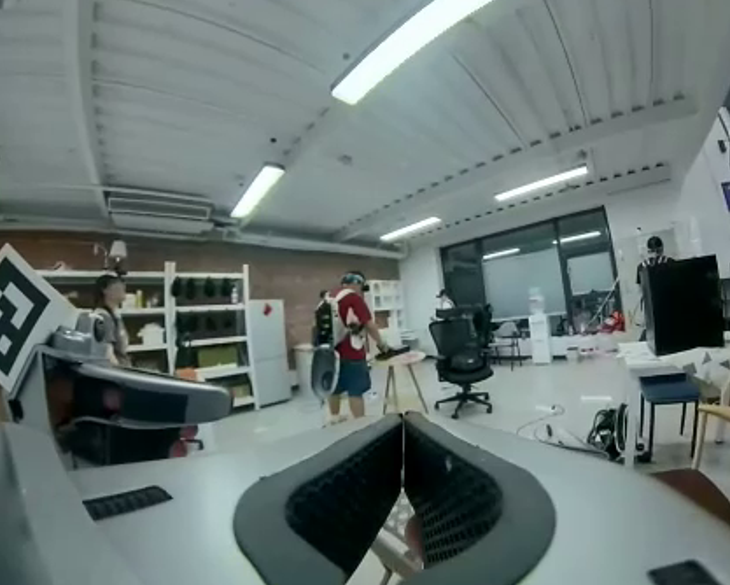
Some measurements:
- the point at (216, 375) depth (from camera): 3.46 m
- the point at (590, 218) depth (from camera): 3.54 m
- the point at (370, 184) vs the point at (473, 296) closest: the point at (370, 184)
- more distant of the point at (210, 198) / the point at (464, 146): the point at (210, 198)
